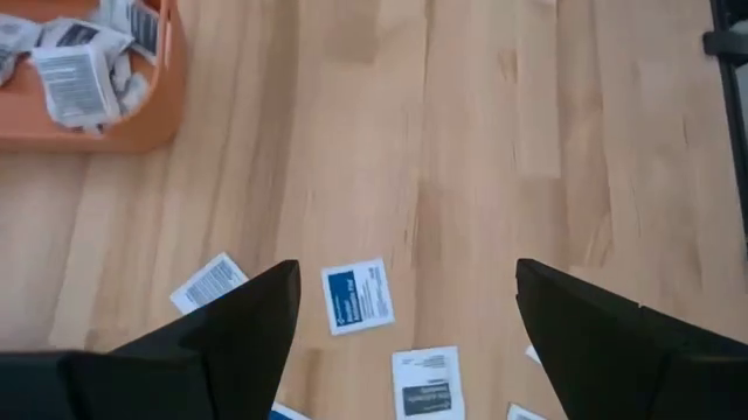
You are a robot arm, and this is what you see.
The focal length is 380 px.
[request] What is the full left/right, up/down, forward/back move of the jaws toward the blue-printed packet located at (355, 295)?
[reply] 2.7 centimetres left, then 10.4 centimetres down, then 15.7 centimetres forward
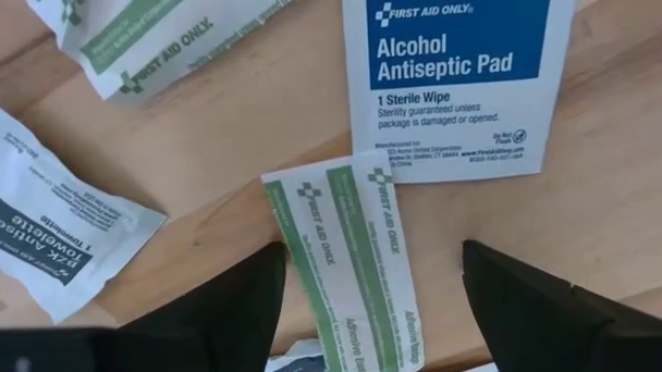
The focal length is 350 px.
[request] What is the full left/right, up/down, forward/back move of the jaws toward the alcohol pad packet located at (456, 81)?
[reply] 1.7 centimetres right, then 5.3 centimetres up, then 0.8 centimetres back
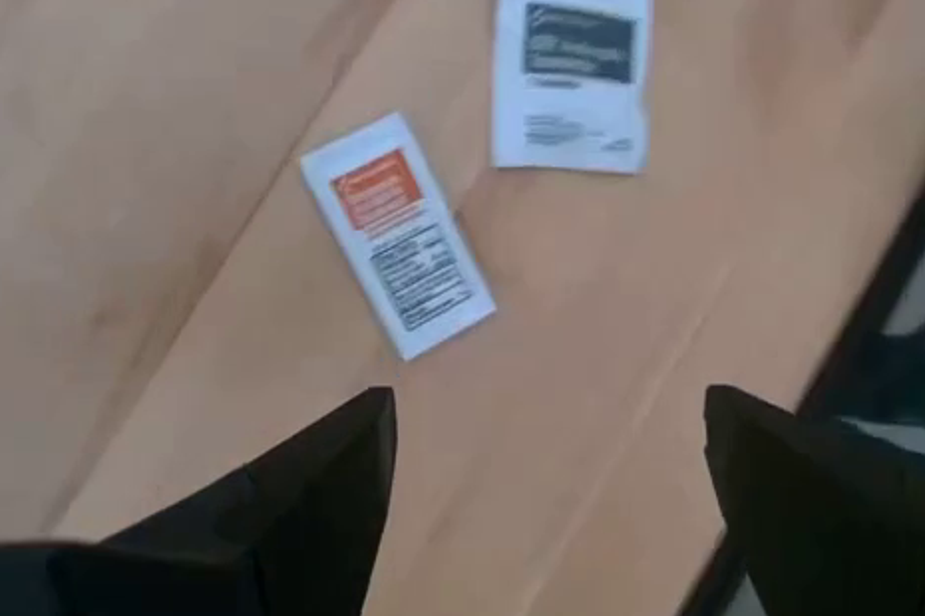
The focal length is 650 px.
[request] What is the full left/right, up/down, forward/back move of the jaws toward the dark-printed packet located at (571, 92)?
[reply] 1.2 centimetres right, then 5.0 centimetres up, then 10.6 centimetres forward
